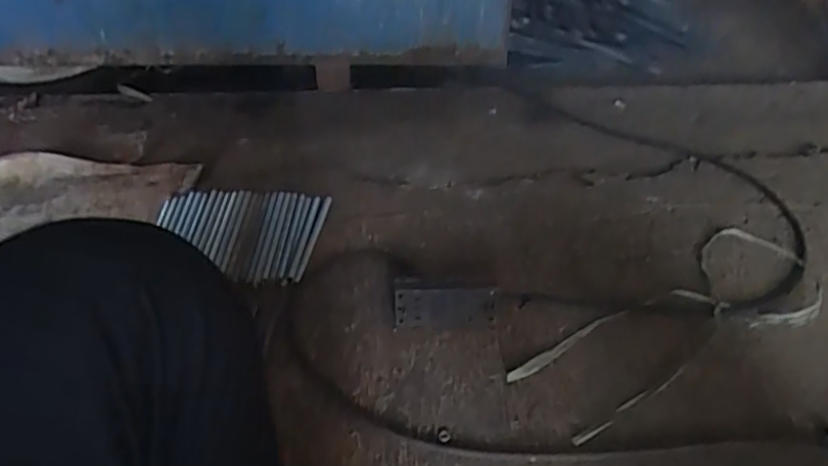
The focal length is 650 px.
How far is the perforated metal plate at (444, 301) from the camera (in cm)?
84.5
